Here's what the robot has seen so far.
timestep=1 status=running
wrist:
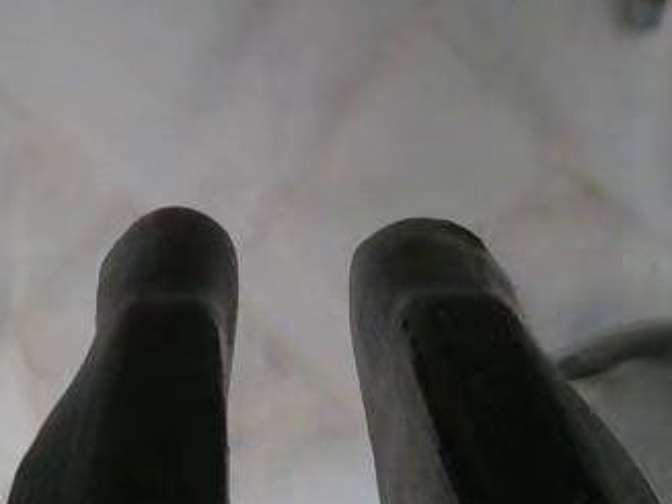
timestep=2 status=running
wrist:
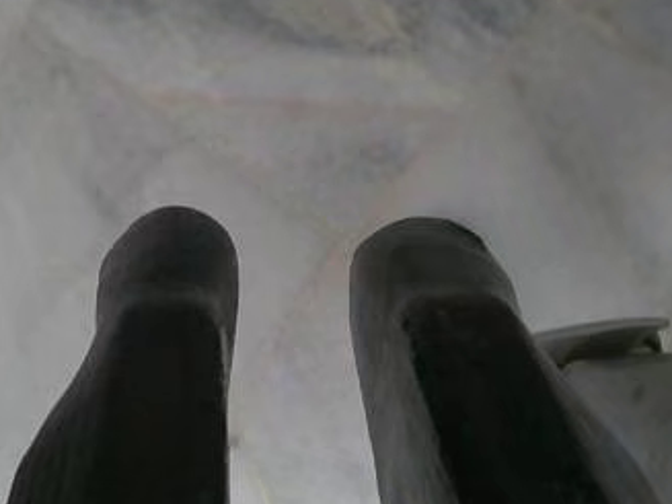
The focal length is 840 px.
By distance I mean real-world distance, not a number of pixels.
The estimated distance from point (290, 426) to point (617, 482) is 56.3 cm.
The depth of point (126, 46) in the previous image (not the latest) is 60.1 cm.
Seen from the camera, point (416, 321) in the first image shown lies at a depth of 7.6 cm.
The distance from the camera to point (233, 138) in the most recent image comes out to 60.0 cm.
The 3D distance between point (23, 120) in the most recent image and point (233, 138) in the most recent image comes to 16.1 cm.
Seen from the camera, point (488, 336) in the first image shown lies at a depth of 7.3 cm.
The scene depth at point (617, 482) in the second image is 6.3 cm.
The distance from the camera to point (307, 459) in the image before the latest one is 62.1 cm.
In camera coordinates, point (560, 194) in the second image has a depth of 59.8 cm.
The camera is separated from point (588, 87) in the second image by 59.2 cm.
